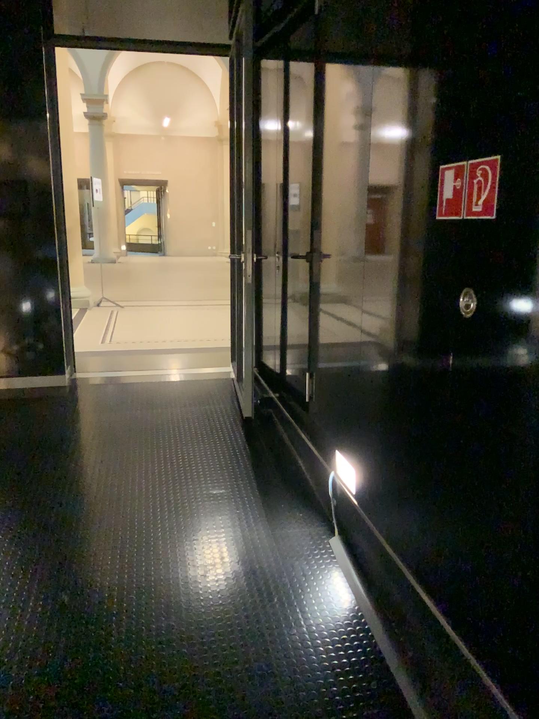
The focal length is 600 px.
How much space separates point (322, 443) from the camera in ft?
9.82

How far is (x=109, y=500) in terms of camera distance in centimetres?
299

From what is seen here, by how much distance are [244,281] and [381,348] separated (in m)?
2.24

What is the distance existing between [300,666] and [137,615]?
63 centimetres

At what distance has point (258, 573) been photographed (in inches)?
96.2

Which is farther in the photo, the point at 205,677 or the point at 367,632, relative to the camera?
the point at 367,632

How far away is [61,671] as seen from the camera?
1.93 meters

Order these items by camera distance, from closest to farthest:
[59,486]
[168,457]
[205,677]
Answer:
[205,677]
[59,486]
[168,457]

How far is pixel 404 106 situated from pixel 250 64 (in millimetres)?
2420

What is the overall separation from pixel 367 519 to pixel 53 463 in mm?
1835

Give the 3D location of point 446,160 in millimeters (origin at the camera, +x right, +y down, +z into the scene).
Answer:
(506, -545, 1695)

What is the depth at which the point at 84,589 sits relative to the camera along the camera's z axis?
91.4 inches

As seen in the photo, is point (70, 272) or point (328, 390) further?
point (70, 272)

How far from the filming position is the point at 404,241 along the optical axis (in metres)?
2.00

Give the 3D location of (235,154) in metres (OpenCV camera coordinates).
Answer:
(-0.22, -1.36, 4.12)

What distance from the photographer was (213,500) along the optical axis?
3.02 metres

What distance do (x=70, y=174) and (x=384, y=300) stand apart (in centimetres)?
348

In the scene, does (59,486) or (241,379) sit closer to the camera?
(59,486)

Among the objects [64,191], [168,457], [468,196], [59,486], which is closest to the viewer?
[468,196]

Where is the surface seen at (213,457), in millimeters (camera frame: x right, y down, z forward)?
(-327, 631, 3543)

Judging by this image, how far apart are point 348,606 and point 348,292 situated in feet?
4.04

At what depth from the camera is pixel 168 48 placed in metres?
4.47

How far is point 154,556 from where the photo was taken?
8.32 ft
